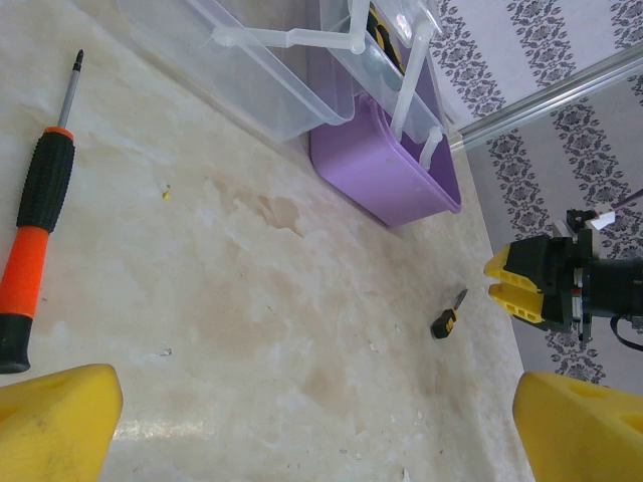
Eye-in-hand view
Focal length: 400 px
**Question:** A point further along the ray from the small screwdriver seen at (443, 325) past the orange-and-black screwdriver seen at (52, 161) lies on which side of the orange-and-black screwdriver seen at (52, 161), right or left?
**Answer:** Left.

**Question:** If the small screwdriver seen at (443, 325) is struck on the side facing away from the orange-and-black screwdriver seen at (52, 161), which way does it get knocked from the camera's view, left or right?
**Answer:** Left.

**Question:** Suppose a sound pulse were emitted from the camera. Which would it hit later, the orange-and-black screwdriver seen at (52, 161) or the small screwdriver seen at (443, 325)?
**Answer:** The small screwdriver.

